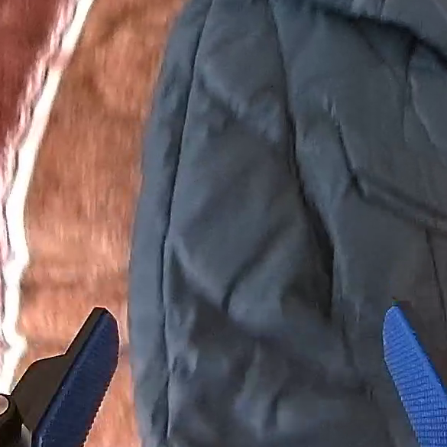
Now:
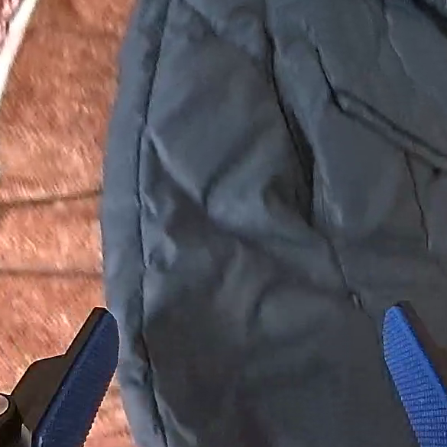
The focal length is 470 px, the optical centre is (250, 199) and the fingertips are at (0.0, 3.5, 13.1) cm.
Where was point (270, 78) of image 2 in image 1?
[292, 164]
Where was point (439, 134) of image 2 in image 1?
out of view
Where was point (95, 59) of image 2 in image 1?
[120, 145]
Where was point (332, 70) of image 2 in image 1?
[354, 150]
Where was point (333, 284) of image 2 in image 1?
[348, 379]
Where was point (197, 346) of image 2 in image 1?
[217, 446]
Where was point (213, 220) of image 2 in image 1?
[234, 322]
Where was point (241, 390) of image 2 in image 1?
out of view
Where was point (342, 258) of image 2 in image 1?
[357, 353]
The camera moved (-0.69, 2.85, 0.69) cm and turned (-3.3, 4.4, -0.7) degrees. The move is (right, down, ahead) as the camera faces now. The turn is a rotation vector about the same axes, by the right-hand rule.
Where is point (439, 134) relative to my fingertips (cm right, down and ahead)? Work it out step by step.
Same point in image 1: out of view, so can't triangulate
Estimated depth ≈ 27.1 cm
Right of the camera ≈ 11.7 cm
Down from the camera ≈ -4.0 cm
Offset = (right, down, depth) - fingertips = (11.7, -4.0, 27.1) - (0.0, 3.5, 13.1) = (11.7, -7.5, 14.0) cm
If I closed now, would that point be between the fingertips? no
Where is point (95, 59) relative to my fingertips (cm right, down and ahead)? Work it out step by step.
Same point in image 1: (120, 145)
Lens distortion: too large to triangulate
Estimated depth ≈ 22.4 cm
Right of the camera ≈ -7.9 cm
Down from the camera ≈ -7.1 cm
Offset = (right, down, depth) - fingertips = (-7.9, -7.1, 22.4) - (0.0, 3.5, 13.1) = (-7.9, -10.6, 9.3) cm
If I closed now, would that point be between the fingertips? no
